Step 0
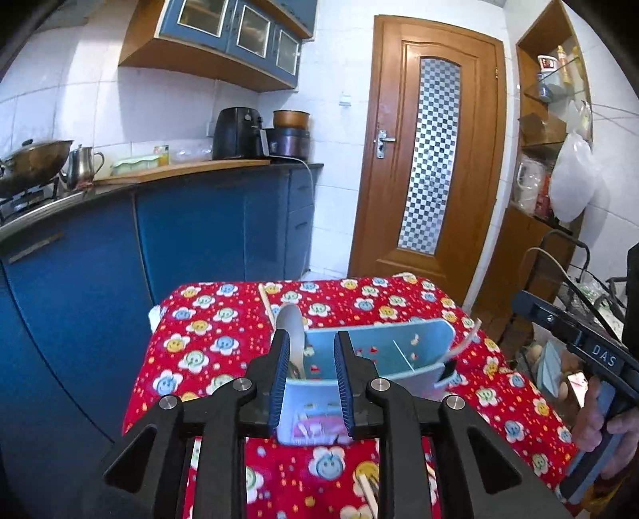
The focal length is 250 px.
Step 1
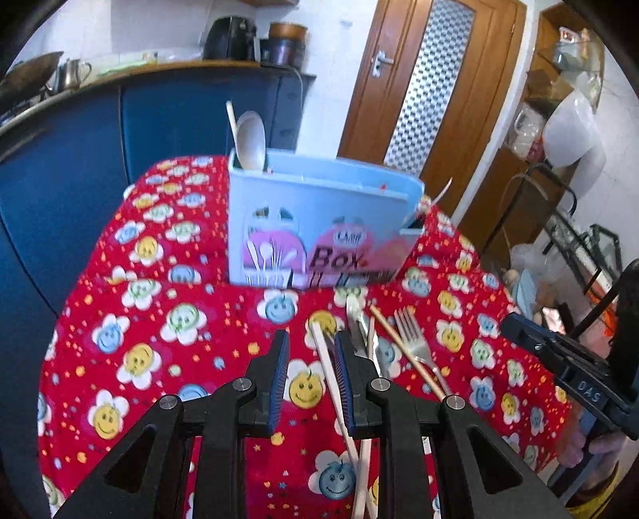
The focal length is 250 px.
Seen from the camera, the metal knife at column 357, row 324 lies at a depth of 21.5 centimeters.
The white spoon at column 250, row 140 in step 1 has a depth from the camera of 17.9 centimeters.
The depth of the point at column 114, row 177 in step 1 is 45.1 centimeters.
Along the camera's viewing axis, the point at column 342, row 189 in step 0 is 152.1 centimeters out.
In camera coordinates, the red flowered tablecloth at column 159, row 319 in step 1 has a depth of 17.8 centimeters.
